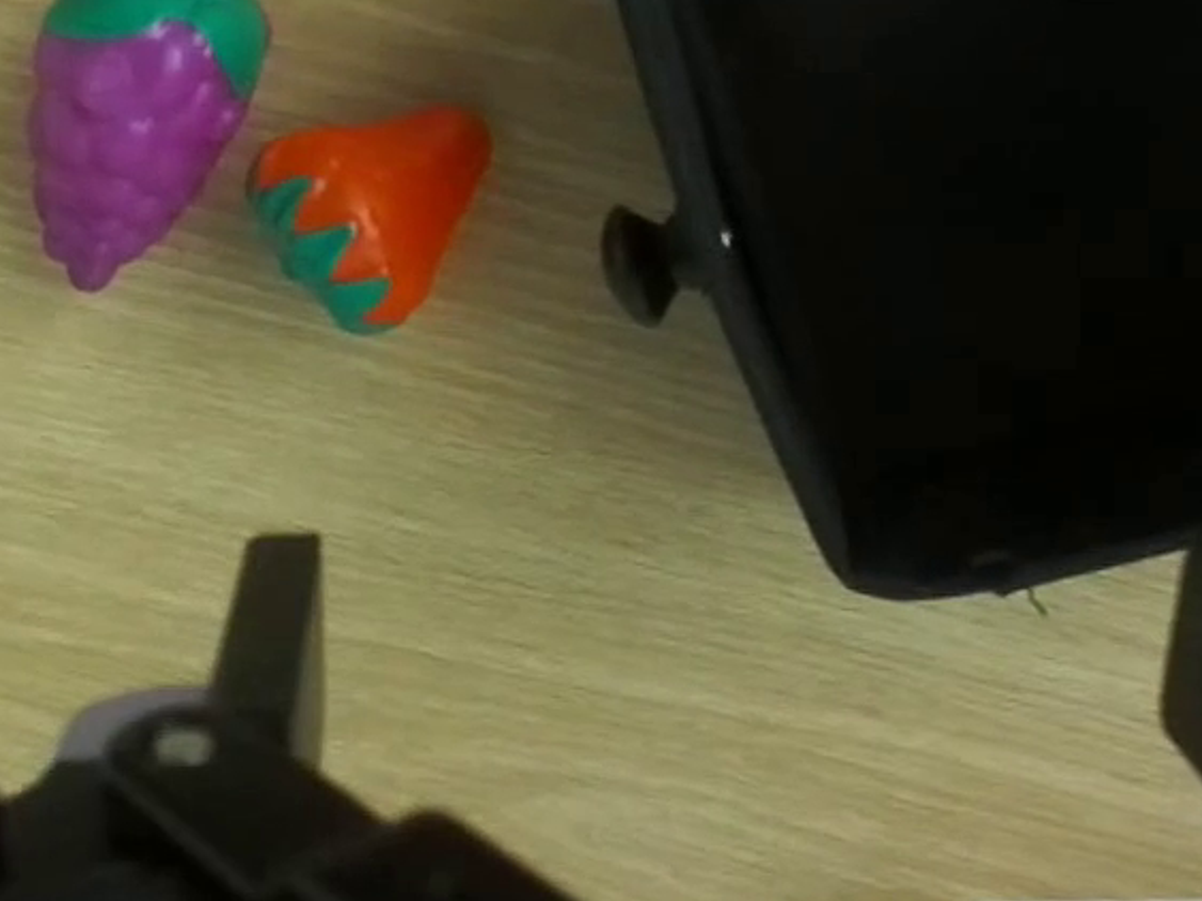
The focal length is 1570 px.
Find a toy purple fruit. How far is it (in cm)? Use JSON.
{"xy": [148, 62], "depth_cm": 30.3}
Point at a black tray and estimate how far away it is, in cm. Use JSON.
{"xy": [963, 233], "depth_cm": 32.2}
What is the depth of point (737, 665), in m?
0.363
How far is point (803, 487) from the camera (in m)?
0.279
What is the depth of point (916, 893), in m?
0.370
